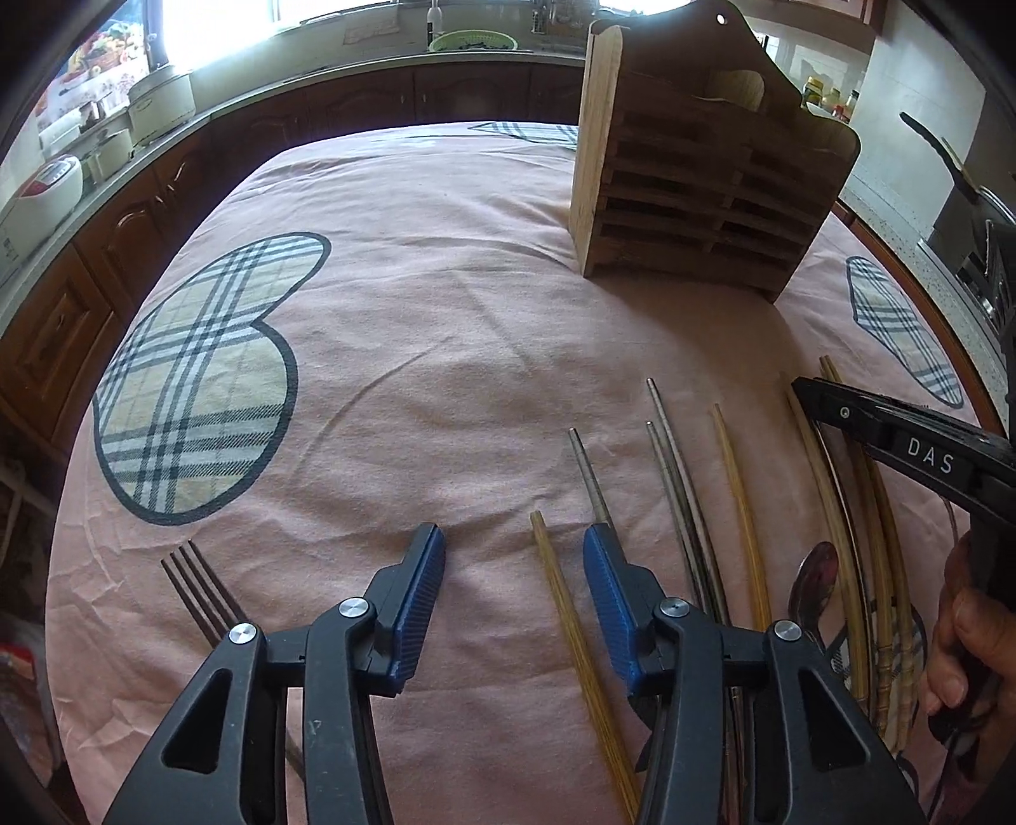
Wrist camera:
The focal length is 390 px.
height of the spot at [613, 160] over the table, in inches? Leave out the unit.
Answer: 2.6
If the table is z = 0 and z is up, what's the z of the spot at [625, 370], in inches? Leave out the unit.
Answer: 0.0
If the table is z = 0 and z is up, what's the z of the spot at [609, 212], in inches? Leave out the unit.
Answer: 1.5
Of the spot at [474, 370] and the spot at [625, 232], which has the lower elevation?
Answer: spot at [474, 370]
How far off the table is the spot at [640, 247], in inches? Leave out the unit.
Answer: 0.7
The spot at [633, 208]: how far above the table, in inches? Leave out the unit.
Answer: 1.7
